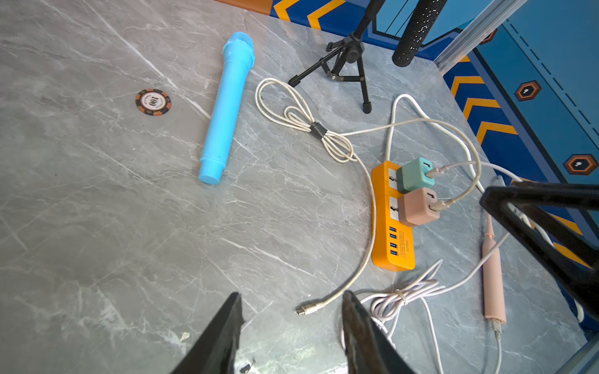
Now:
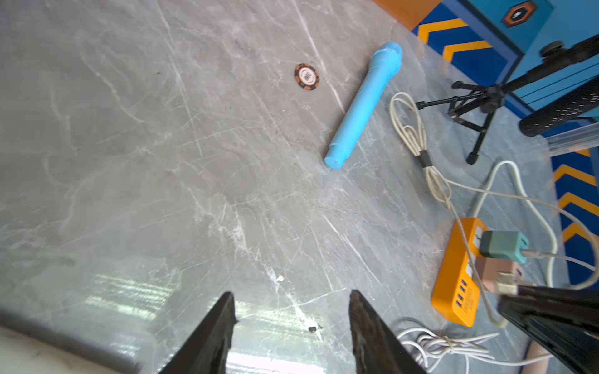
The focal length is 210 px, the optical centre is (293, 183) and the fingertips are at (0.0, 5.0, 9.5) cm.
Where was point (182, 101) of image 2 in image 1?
out of view
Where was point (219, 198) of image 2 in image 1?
[68, 287]
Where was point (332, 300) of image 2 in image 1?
[260, 324]
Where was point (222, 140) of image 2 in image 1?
[53, 217]
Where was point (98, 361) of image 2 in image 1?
out of view
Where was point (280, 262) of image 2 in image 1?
[180, 317]
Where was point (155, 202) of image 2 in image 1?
out of view
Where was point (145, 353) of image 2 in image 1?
out of view
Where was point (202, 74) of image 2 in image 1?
[2, 154]
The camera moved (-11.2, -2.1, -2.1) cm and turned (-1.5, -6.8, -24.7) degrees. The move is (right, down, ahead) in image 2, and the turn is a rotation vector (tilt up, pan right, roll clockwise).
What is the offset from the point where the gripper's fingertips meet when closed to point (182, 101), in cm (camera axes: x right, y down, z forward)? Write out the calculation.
Match in image 1: out of view, so can't triangulate
Estimated depth ~ 23.8 cm
Right of the camera ~ -12.6 cm
Down from the camera ~ -8.7 cm
Offset = (right, down, depth) - fingertips = (-12.6, -8.7, 23.8) - (0.0, 5.0, 9.5) = (-12.6, -13.7, 14.3) cm
If I closed now, would that point be between the fingertips? no
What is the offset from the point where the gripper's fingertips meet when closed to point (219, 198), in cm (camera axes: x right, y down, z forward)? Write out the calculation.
Match in image 1: (68, 287)
Lens distortion: small
With the camera's turn undone = (68, 287) rotated by (1.5, 6.8, 24.7) degrees = (98, 183)
Disparity in x = 98 - 219 = -121 px
Pixels from centre = 98 - 293 = -195 px
Depth = (focal length * move right - pixels from centre * move ahead) / disparity = (210 * (-11.2) - (-195) * (-2.1)) / (-121) = (-2352 - 409.5) / (-121) = -2761.5 / (-121) = 22.8 cm
Right of the camera = (x - centre x) * depth / focal length = (219 - 293) * 22.8 / 210 = -8.0 cm
Down from the camera = (y - centre y) * depth / focal length = (198 - 183) * 22.8 / 210 = 1.6 cm
Offset = (right, down, depth) - fingertips = (-8.0, 1.6, 22.8) - (0.0, 5.0, 9.5) = (-8.0, -3.4, 13.3) cm
If I closed now, would that point be between the fingertips? no
